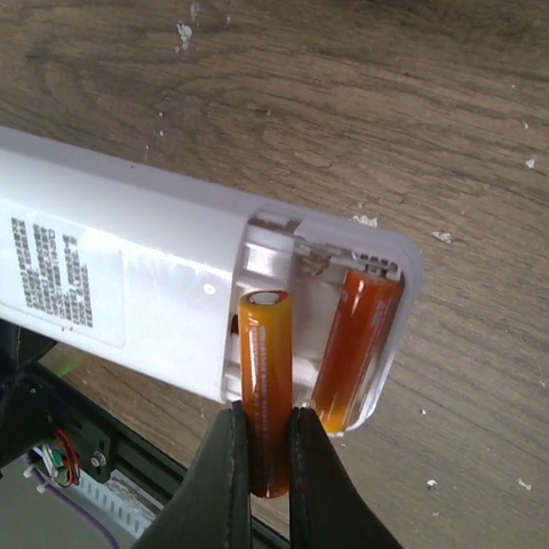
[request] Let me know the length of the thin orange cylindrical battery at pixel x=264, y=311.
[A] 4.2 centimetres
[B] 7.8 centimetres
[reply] A
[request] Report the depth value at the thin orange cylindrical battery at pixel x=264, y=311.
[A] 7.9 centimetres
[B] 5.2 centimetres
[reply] A
